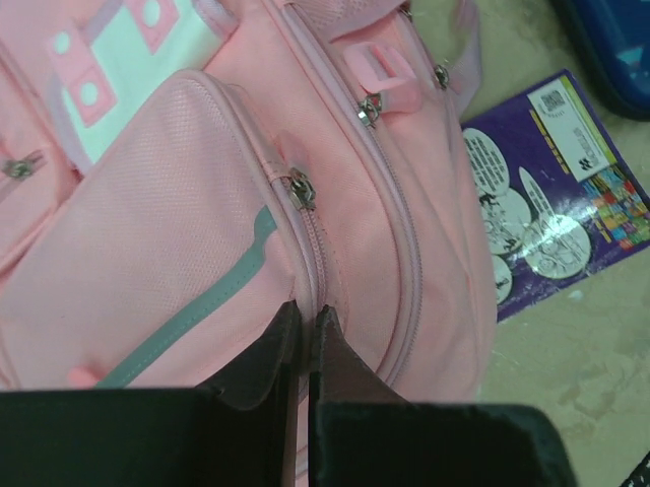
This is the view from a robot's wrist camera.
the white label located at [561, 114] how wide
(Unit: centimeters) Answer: 2.6 cm.
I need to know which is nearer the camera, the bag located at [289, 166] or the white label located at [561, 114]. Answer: The bag.
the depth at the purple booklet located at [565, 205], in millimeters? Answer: 261 mm.
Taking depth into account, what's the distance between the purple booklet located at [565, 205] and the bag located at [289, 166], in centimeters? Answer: 20.4 cm.
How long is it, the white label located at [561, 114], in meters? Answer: 0.067 m.
